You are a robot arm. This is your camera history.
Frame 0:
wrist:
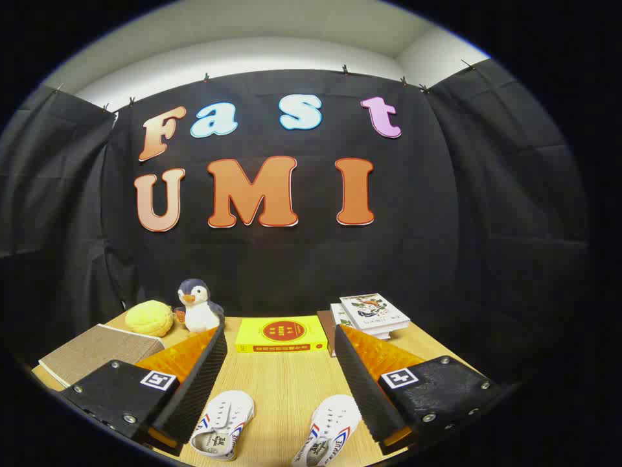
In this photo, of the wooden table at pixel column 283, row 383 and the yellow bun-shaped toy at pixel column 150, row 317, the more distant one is the yellow bun-shaped toy.
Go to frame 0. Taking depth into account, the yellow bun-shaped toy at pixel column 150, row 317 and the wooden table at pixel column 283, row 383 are 43.7cm apart.
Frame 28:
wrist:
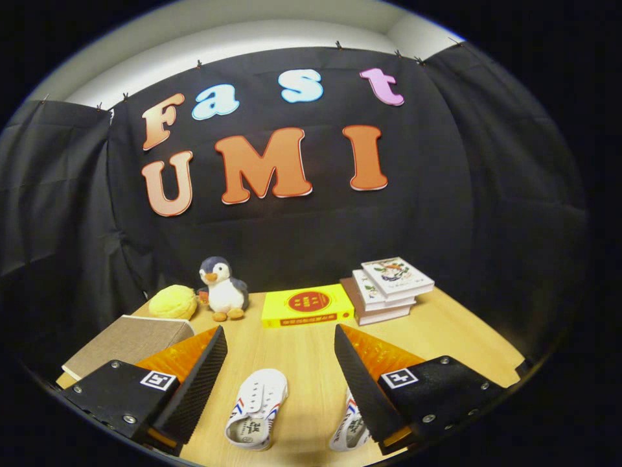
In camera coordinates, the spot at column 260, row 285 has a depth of 86.2cm.
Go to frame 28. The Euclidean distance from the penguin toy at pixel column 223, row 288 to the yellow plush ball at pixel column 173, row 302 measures 16.7cm.
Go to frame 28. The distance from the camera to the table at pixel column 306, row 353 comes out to 40.1cm.
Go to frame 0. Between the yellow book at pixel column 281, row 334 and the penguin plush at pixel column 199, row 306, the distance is 25.8cm.
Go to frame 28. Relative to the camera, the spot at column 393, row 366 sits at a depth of 8.2cm.
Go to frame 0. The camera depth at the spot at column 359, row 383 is 7.8cm.
